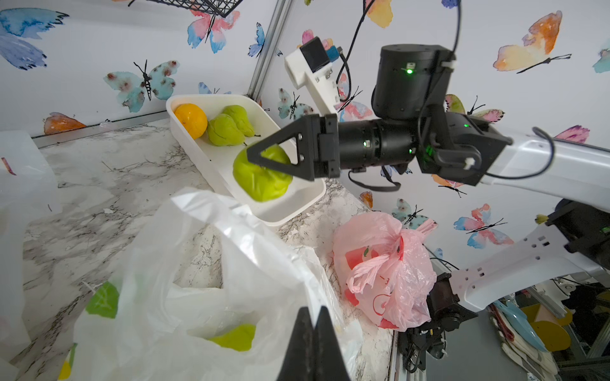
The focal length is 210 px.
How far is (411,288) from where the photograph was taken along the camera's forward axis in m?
0.411

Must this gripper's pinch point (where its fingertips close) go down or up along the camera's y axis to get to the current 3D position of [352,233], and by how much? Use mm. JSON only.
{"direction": "down", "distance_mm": 32}

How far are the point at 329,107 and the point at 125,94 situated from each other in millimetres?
447

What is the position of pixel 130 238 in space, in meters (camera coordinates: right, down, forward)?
(-0.275, 0.064, 0.331)

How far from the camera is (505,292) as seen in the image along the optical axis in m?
0.368

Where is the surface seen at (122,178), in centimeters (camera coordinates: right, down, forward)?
(-32.6, -2.6, 37.5)

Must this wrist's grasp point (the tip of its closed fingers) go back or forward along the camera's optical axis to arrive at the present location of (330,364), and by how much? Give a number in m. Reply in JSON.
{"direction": "back", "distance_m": 0.032}

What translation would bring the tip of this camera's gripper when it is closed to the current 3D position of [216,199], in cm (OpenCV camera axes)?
(-5.3, -4.7, 2.9)

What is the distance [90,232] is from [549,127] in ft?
3.050

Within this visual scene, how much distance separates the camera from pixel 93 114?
0.408 metres

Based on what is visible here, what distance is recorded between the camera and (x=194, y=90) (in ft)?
1.871

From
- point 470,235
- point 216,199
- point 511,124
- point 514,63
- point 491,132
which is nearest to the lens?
point 216,199

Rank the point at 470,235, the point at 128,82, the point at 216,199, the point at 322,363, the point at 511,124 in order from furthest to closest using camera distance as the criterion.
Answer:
the point at 470,235
the point at 511,124
the point at 128,82
the point at 216,199
the point at 322,363

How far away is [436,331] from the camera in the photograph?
1.508 feet

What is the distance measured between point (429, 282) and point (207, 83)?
0.709 meters

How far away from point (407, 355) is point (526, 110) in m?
0.601

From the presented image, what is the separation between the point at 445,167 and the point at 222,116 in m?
0.471

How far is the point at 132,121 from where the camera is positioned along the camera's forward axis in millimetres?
462

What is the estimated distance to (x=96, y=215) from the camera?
0.325 meters

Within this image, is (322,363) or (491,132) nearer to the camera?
(322,363)

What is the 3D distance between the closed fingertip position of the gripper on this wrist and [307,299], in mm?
6

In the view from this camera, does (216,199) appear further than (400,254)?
No

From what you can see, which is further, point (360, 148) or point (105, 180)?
point (105, 180)

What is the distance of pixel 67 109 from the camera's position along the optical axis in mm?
370

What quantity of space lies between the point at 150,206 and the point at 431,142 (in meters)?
0.433

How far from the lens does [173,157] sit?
0.452 metres

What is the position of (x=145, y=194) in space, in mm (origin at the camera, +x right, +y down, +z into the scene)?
(-290, 0, 380)
